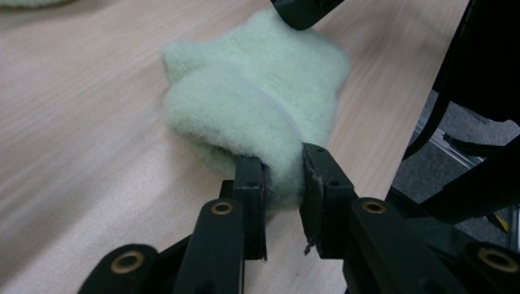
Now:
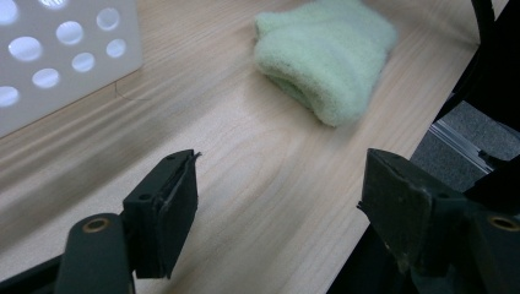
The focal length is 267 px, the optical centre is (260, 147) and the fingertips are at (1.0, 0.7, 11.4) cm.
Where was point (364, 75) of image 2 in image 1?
[312, 141]
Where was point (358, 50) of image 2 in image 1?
[303, 103]
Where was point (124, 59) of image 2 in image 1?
out of view
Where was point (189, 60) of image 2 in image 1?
[62, 131]
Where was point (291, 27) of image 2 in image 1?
[215, 68]
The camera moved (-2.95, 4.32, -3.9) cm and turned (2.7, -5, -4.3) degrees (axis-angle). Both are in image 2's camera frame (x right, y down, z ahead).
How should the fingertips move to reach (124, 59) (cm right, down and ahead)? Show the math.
Match in image 1: out of view, so can't triangulate
Estimated depth: about 12.8 cm
Right of the camera = (x - centre x) * depth / focal length = (124 - 260) * 12.8 / 267 = -6.5 cm
Down from the camera = (y - centre y) * depth / focal length = (59 - 147) * 12.8 / 267 = -4.2 cm
From the fingertips = (right, down, depth) - fingertips = (-6.5, -4.2, 12.8) - (1.0, 0.7, 11.4) = (-7.5, -4.9, 1.4) cm
Between the fingers? no
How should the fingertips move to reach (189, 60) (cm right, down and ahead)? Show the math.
Match in image 1: (62, 131)
Lens distortion: small
With the camera's turn undone = (62, 131) rotated by (-2.7, 5, 4.3) degrees = (98, 131)
Shift in x = 98 - 189 = -91 px
Pixels from centre = 98 - 260 = -162 px
Depth = (focal length * move right - pixels from centre * move ahead) / shift = (267 * (-2.95) - (-162) * (-3.9)) / (-91) = (-787.65 - 631.8) / (-91) = -1419.45 / (-91) = 15.6 cm
Right of the camera = (x - centre x) * depth / focal length = (189 - 260) * 15.6 / 267 = -4.1 cm
Down from the camera = (y - centre y) * depth / focal length = (60 - 147) * 15.6 / 267 = -5.1 cm
From the fingertips = (right, down, depth) - fingertips = (-4.1, -5.1, 15.6) - (1.0, 0.7, 11.4) = (-5.1, -5.8, 4.2) cm
Between the fingers? no
